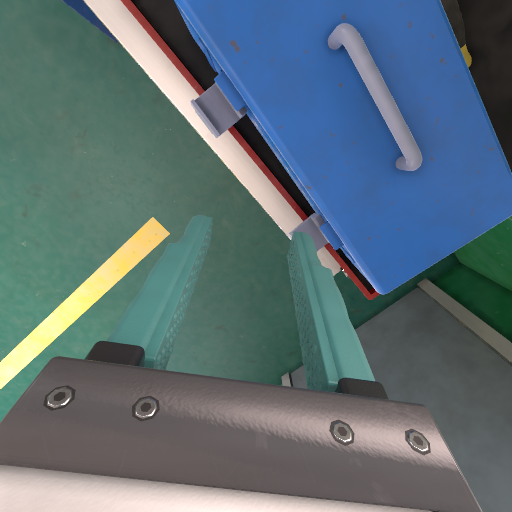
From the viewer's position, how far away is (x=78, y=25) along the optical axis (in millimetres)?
1096

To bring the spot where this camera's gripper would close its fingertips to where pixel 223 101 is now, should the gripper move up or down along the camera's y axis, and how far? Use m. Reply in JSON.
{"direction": "up", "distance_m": 0.144}

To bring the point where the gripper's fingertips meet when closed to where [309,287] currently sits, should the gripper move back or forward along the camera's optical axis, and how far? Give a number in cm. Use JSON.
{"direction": "back", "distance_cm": 5.1}

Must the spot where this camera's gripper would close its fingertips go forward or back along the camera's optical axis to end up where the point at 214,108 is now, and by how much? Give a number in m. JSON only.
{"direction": "forward", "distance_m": 0.124}

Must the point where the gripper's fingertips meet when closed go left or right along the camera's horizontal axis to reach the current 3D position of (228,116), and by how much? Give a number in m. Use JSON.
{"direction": "left", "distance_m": 0.025}

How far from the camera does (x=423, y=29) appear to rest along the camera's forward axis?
237 millimetres

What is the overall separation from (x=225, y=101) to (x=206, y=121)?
0.030 meters

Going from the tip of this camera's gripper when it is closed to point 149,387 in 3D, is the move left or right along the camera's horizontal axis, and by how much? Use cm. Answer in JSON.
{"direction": "left", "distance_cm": 1.8}

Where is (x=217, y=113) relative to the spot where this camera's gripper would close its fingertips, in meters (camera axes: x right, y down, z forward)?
(-0.036, -0.133, 0.125)

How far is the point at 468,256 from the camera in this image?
4.437 ft

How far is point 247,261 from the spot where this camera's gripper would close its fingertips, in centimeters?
129.8

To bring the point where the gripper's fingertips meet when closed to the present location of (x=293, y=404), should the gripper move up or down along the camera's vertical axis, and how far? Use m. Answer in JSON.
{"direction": "down", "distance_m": 0.041}

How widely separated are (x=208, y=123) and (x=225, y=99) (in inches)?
1.24

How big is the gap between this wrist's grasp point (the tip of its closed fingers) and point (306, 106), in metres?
0.155

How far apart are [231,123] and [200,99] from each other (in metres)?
0.037

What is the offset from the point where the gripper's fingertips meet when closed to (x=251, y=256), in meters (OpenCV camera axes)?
(-0.020, 0.013, 1.287)

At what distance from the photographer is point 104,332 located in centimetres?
158.9

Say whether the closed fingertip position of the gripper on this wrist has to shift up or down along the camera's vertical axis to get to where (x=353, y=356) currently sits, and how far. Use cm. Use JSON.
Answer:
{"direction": "down", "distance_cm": 4.1}

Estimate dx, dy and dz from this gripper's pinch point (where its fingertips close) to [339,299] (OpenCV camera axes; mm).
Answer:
(35, 28, -56)

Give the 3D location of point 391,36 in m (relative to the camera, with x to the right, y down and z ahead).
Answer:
(0.111, -0.179, 0.238)
